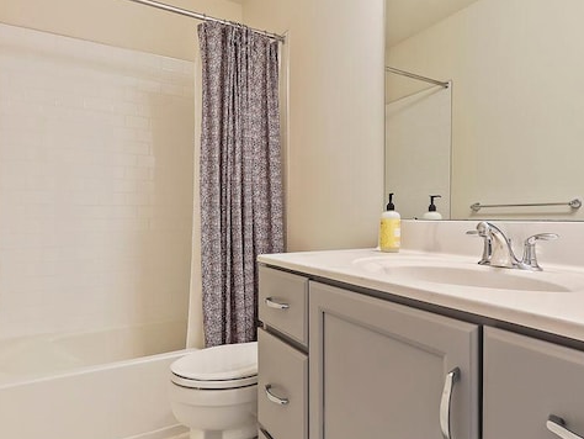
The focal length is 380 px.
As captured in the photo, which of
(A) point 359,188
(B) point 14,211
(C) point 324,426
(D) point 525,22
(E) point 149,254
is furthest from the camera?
(E) point 149,254

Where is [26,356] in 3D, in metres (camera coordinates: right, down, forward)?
(-1.40, 0.73, 2.04)

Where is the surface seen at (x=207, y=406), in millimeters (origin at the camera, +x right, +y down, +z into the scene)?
(-286, 631, 1307)

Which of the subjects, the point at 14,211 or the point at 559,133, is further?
the point at 14,211

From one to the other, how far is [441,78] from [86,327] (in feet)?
7.34

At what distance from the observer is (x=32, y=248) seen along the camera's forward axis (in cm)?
211

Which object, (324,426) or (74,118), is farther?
(74,118)

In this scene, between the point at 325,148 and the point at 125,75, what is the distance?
4.71ft

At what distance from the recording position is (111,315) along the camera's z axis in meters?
2.32

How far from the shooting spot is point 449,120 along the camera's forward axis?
131 centimetres

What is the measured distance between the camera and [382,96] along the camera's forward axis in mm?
1543

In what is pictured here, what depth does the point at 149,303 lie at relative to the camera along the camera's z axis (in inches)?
96.1

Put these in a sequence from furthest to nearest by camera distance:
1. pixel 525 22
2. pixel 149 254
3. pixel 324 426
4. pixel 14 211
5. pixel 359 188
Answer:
pixel 149 254, pixel 14 211, pixel 359 188, pixel 525 22, pixel 324 426

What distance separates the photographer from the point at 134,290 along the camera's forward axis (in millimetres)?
2395

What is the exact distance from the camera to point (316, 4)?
182 cm

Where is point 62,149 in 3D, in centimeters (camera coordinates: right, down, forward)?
(-132, -40, 219)

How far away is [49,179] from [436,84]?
2055mm

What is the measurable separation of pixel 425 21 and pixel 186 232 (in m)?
1.86

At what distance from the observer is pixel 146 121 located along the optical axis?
243cm

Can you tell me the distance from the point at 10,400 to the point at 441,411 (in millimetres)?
1663

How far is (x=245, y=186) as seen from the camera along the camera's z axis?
197 centimetres

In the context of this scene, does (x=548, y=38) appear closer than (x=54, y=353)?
Yes

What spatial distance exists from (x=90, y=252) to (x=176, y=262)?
51 centimetres
